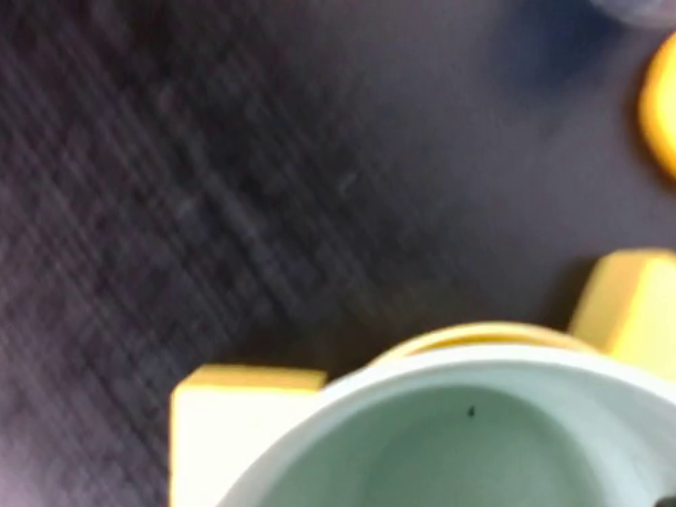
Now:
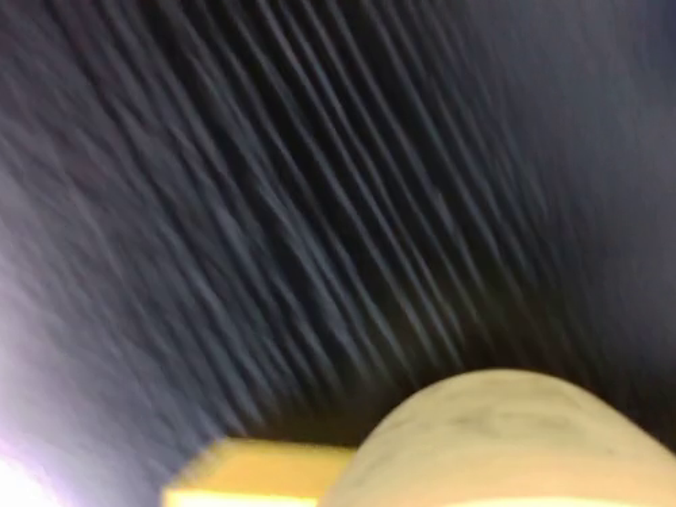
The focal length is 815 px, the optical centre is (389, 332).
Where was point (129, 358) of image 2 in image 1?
[63, 259]
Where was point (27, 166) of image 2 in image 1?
out of view
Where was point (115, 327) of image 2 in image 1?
[48, 229]
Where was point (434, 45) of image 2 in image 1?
out of view
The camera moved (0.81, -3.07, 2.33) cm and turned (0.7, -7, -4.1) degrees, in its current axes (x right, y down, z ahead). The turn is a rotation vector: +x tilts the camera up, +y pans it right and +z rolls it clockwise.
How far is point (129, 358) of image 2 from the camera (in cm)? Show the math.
Match in image 1: (63, 259)
Lens distortion: small
Corrected for the turn = (63, 259) rotated by (-0.7, 7, 4.1) degrees = (179, 253)
Parallax in y = 253 − 358 = -105 px
Pixels from centre = 253 − 332 = -79 px
Depth = (focal length × move down − pixels from centre × move ahead) / parallax = (815 × (-3.07) − (-79) × 2.33) / (-105) = (-2502.05 − (-184.07)) / (-105) = -2317.98 / (-105) = 22.1 cm
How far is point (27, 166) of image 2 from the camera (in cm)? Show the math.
Match in image 1: out of view, so can't triangulate
Estimated depth ≈ 21.4 cm
